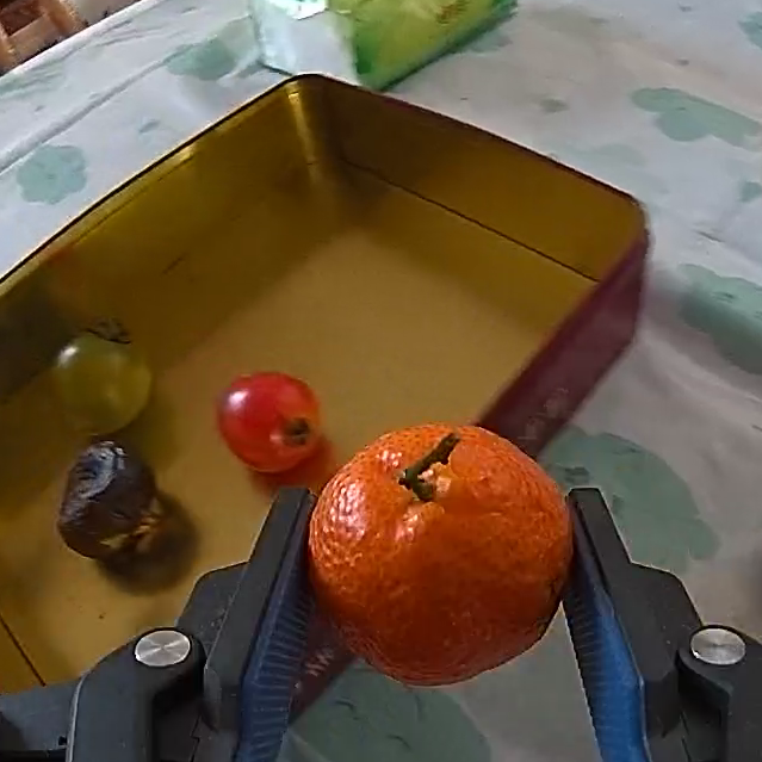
[INFO] the red tomato depth from viewpoint: 21.7 cm
[INFO] the small orange at (x=438, y=534) camera range: 9.4 cm
[INFO] the small orange at (x=438, y=534) span across: 3.8 cm
[INFO] the small orange at (x=438, y=534) to the red tomato at (x=265, y=416) straight line: 13.3 cm
